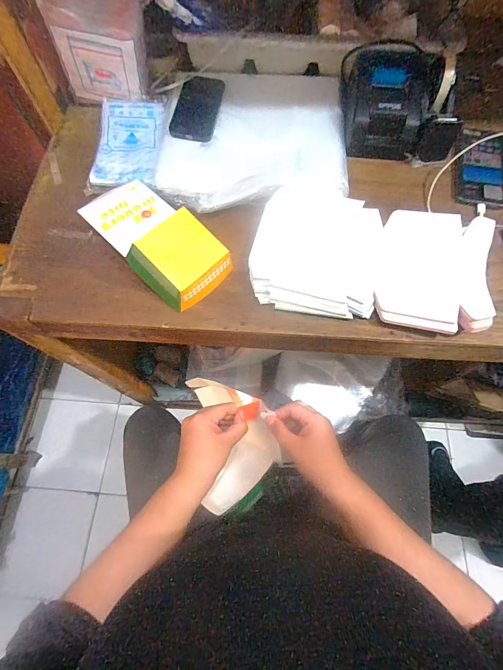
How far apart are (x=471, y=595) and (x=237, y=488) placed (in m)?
0.321

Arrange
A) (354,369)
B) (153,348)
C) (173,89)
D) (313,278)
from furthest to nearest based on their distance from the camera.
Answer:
1. (153,348)
2. (354,369)
3. (173,89)
4. (313,278)

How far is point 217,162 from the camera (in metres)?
0.527

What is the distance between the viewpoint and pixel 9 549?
96.1 cm

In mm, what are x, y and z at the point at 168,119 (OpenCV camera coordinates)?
(-142, -370, 552)

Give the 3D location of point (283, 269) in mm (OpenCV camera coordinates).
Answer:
(45, -93, 454)

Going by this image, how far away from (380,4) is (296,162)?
33.8 cm

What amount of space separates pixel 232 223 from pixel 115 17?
1.050 feet

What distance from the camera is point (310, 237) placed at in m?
0.482

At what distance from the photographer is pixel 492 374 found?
2.665 ft

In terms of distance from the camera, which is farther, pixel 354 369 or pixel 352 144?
pixel 354 369

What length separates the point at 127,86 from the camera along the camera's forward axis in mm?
538

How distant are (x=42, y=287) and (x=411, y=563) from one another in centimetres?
57.4

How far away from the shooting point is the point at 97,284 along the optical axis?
0.474 meters

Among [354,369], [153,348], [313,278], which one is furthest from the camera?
[153,348]

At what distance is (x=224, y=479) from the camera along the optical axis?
54.3cm

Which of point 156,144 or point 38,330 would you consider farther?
point 156,144

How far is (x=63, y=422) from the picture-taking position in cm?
110.7

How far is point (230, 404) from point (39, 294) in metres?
0.315

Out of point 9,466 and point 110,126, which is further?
point 9,466

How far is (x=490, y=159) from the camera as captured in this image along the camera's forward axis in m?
0.530

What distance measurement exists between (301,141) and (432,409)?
0.826 meters

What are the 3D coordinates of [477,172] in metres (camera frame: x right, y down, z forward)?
(0.370, -0.266, 0.525)
